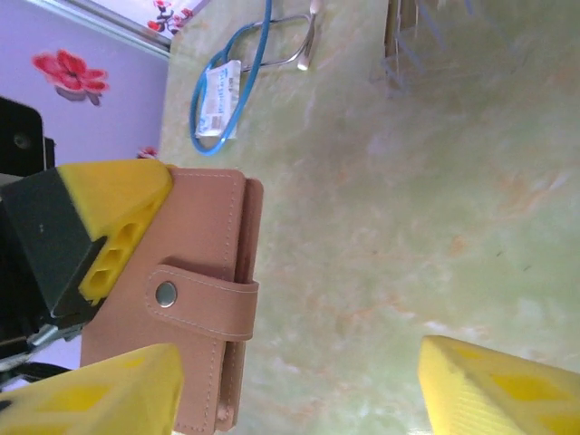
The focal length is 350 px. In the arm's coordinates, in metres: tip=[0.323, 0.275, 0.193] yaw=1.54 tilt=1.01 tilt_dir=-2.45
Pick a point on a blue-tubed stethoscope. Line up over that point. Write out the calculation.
Blue-tubed stethoscope: at (303, 53)
Where the gripper would land: (513, 326)
Error right in the image: about -0.147 m
Error up in the image: about 0.274 m
Image right, in the arm's axes = (cos(yaw), sin(yaw)) = (cos(1.54), sin(1.54)) = (0.031, 1.000)
Image up, in the arm's axes = (-sin(yaw), cos(yaw)) = (-1.000, 0.031)
Move = error right * image right + error up * image up = -0.147 * (0.031, 1.000) + 0.274 * (-1.000, 0.031) = (-0.279, -0.139) m
Target = tip + move = (0.323, 0.275) + (-0.279, -0.139) = (0.044, 0.136) m
Length of the move = sqrt((-0.279)^2 + (-0.139)^2) = 0.312 m
Lined up before the move (within 0.02 m)? 0.312 >= 0.02, so no
